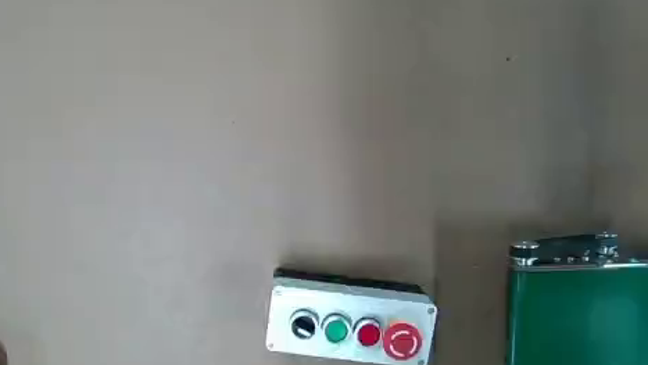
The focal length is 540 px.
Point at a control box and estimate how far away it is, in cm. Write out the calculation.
Position in the image: (326, 317)
Endpoints: (269, 309), (433, 329)
Apparent span = sqrt((433 - 269)^2 + (329 - 309)^2) = 165 px
True span ≈ 17.0 cm
Distance = focal length * true span / apparent span = 540 * 17.0 / 165 = 55.6 cm
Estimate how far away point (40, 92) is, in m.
0.582
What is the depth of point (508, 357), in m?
0.572
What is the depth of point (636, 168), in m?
0.591
